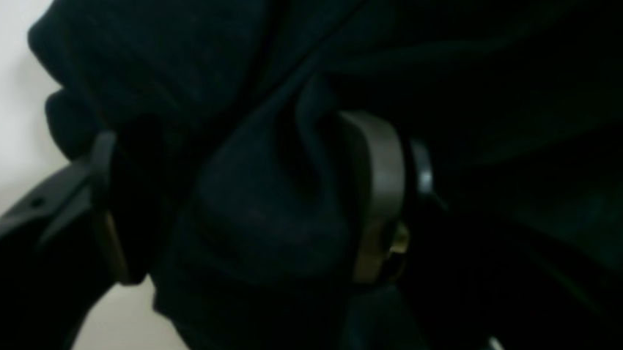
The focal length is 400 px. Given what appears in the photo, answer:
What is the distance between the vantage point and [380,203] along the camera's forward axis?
84 mm

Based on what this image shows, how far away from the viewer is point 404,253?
89 millimetres

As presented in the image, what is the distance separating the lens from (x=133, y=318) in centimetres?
17.3

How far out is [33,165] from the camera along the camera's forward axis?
15.8cm

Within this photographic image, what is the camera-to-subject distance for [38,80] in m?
0.144

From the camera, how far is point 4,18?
0.139 m

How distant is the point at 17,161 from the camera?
0.524ft

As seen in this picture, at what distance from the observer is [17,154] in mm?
158

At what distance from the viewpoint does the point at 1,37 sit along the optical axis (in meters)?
0.142

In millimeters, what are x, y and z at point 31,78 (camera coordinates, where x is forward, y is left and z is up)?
(145, 113, 39)
